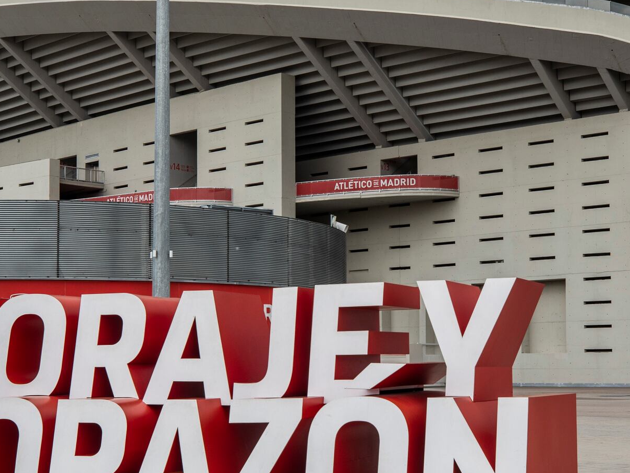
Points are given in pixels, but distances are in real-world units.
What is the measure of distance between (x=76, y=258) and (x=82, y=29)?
24.1m

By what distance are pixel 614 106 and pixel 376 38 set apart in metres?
9.26

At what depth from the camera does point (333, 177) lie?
48.3 metres

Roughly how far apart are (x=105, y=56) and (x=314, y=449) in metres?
38.0

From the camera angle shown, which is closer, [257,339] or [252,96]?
[257,339]

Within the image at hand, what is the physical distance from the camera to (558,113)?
4179 centimetres

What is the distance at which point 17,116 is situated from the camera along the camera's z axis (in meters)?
52.9

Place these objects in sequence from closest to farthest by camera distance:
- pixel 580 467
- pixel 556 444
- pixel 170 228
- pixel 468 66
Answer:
pixel 556 444
pixel 580 467
pixel 170 228
pixel 468 66

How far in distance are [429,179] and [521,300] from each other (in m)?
34.0

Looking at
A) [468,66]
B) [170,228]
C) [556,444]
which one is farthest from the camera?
[468,66]

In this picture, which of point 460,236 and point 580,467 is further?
point 460,236

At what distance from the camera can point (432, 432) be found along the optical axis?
9.82 metres

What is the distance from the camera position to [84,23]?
142 ft

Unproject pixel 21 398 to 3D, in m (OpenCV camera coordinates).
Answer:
(-3.09, 1.70, 11.32)

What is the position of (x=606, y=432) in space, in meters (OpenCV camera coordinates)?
(5.71, 3.82, 20.91)

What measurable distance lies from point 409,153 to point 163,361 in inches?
1398

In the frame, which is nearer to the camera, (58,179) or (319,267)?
(319,267)

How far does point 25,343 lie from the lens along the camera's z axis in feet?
40.0

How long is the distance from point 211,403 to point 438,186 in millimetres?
34505

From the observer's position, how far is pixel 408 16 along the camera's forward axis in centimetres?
3812

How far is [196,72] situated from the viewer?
150 ft

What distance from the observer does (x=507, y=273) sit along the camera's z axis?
144ft

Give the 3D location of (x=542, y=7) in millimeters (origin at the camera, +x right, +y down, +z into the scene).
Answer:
(7651, -7669, 36887)
